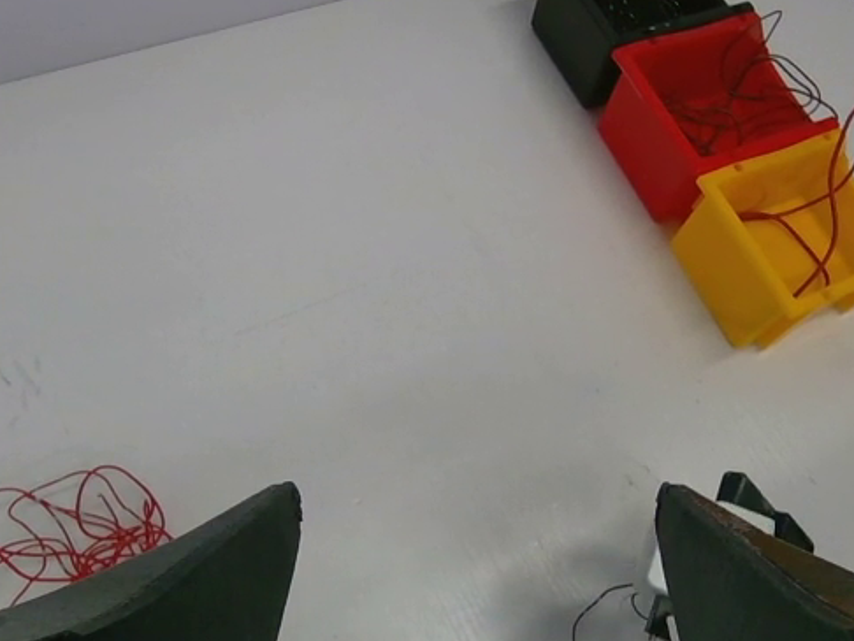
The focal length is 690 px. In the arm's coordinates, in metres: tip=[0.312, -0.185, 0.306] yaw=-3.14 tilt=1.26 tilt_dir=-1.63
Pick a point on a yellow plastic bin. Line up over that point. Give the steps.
Yellow plastic bin: pixel (747, 267)
Where the gripper would land: (400, 619)
Error right in the image: about 0.225 m
Error up in the image: about 0.232 m
Image right, in the arm's axes = (cos(yaw), sin(yaw)) = (cos(-3.14), sin(-3.14)) = (-1.000, -0.002)
Image up, in the arm's axes = (-sin(yaw), cos(yaw)) = (0.002, -1.000)
Move = error right * image right + error up * image up = 0.225 * (-1.000, -0.002) + 0.232 * (0.002, -1.000) = (-0.225, -0.232) m
New position = tip + move = (0.312, -0.185) + (-0.225, -0.232) = (0.087, -0.417) m
Distance to move = sqrt((-0.225)^2 + (-0.232)^2) = 0.323 m
Lined up to begin with (within 0.02 m)? 0.323 >= 0.02, so no
